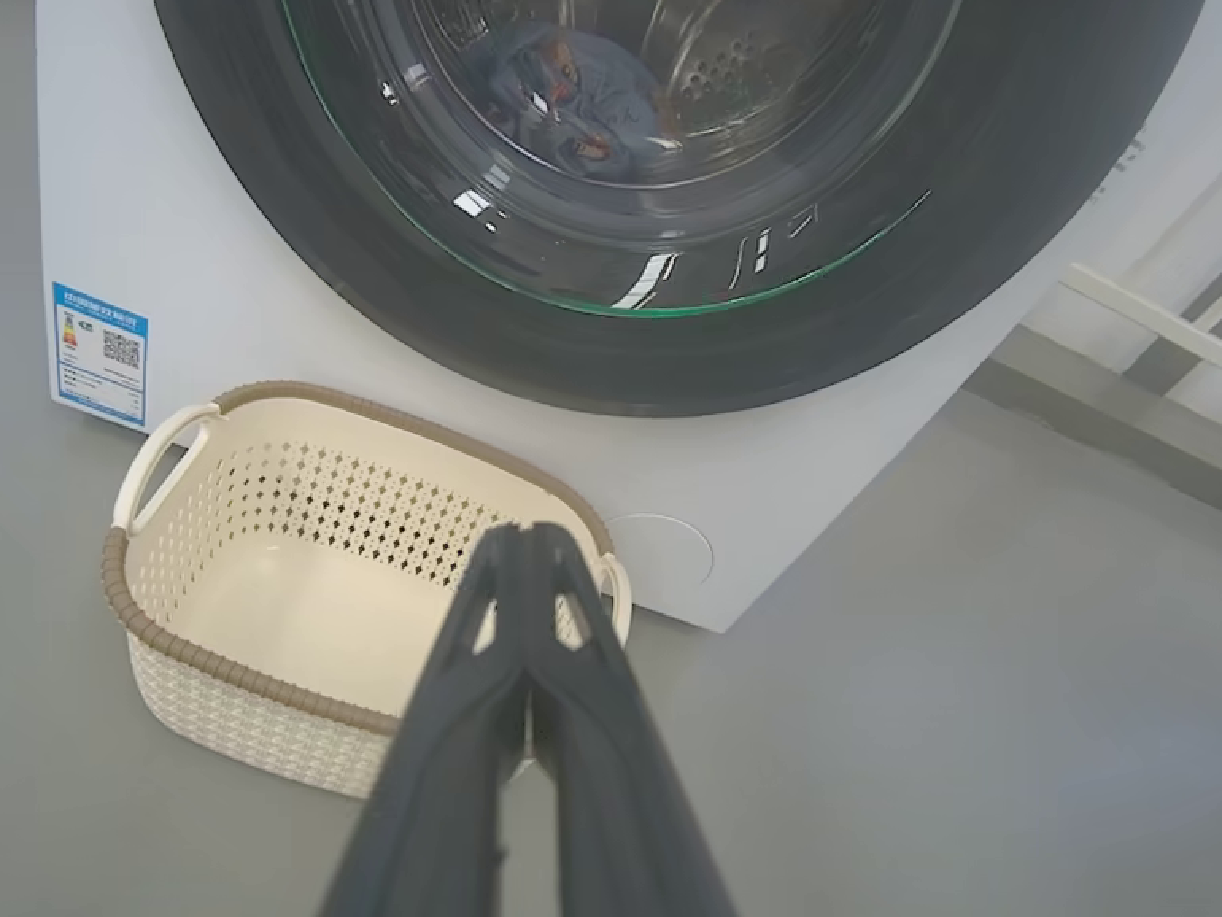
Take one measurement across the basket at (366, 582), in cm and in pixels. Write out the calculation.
Physical span ≈ 23.4 cm
Endpoints: (297, 781), (422, 422)
Apparent span = √((422 − 297)² + (781 − 422)²) = 380 px
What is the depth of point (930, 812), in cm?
64.2
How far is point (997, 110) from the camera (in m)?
0.359
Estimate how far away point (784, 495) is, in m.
0.561
